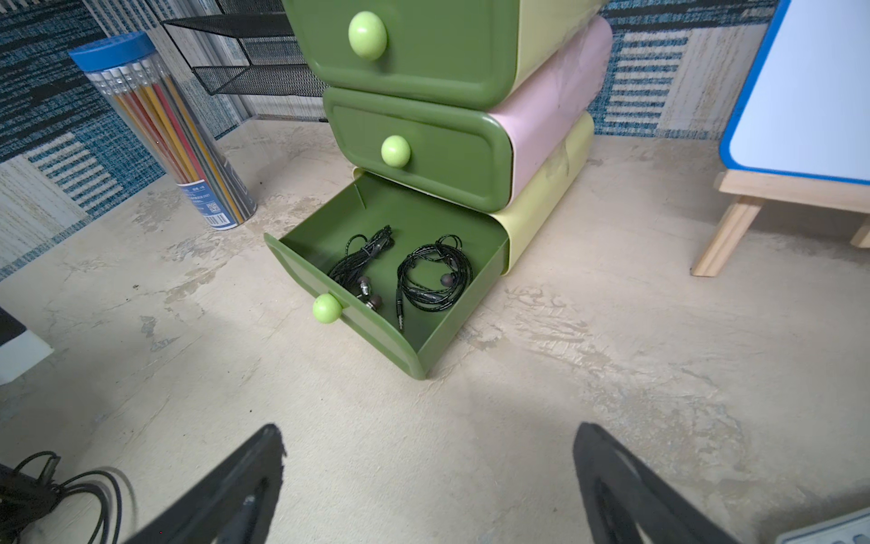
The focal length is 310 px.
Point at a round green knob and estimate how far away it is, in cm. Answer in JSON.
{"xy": [367, 32], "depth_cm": 19.3}
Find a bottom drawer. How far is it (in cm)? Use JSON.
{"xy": [376, 202], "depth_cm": 39.1}
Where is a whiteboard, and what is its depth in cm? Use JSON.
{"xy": [786, 134], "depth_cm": 20.5}
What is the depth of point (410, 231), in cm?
36.6
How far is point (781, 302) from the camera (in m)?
0.245
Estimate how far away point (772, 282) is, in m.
0.257
